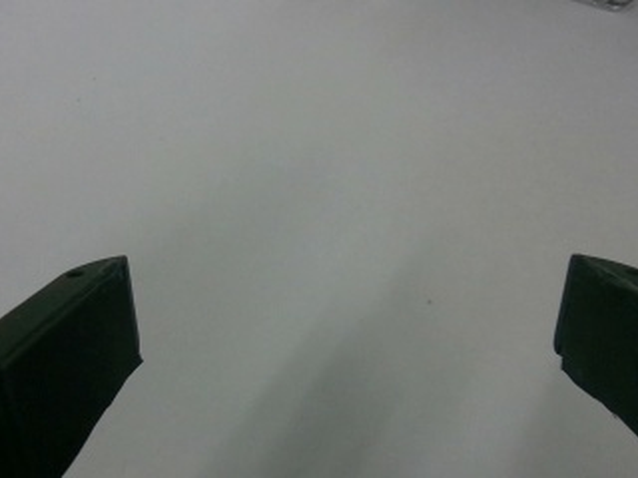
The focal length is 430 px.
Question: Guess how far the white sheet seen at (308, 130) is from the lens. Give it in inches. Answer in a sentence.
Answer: In camera coordinates, the white sheet seen at (308, 130) has a depth of 8.1 in.

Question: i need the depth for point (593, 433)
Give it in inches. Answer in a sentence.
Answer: Looking through the camera, point (593, 433) is about 5.4 in away.

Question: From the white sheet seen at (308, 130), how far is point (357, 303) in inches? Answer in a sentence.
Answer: Taking depth into account, the white sheet seen at (308, 130) and point (357, 303) are 3.6 in apart.

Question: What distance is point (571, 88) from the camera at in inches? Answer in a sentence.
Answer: In camera coordinates, point (571, 88) has a depth of 8.5 in.

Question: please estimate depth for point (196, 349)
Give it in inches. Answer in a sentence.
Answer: The scene depth at point (196, 349) is 6.1 in.

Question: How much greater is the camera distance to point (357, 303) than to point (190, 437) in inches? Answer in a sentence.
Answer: Point (357, 303) is more remote from the camera than point (190, 437) by 0.9 in.

